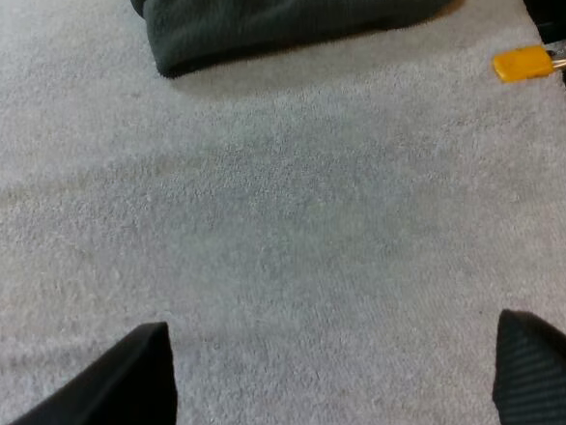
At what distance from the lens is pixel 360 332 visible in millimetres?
295

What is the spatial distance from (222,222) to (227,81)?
0.455 ft

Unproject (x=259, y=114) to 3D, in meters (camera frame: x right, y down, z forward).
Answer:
(-0.017, -0.069, 0.418)

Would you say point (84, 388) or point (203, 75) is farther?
point (203, 75)

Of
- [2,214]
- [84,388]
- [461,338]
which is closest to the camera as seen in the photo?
[84,388]

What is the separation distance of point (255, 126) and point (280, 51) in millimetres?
83

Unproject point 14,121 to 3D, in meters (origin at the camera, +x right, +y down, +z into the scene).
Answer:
(-0.211, -0.072, 0.475)

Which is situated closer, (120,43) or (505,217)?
(505,217)

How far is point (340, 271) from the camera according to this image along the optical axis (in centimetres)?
32.0

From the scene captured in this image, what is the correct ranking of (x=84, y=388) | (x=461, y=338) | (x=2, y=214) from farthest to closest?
(x=2, y=214) → (x=461, y=338) → (x=84, y=388)

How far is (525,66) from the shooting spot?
0.39 meters

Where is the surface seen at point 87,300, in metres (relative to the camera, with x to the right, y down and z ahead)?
(-0.113, 0.051, 0.345)

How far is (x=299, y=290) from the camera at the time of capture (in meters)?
0.32

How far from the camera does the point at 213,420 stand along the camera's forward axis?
282 millimetres

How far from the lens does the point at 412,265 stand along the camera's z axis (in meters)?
0.31

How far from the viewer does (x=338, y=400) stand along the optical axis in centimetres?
27.5

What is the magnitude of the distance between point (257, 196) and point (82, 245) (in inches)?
4.46

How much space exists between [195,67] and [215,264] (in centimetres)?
19.5

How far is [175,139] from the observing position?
0.42 meters

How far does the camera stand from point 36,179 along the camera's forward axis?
42.3 centimetres

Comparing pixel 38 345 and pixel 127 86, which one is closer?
pixel 38 345

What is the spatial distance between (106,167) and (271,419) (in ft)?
0.73
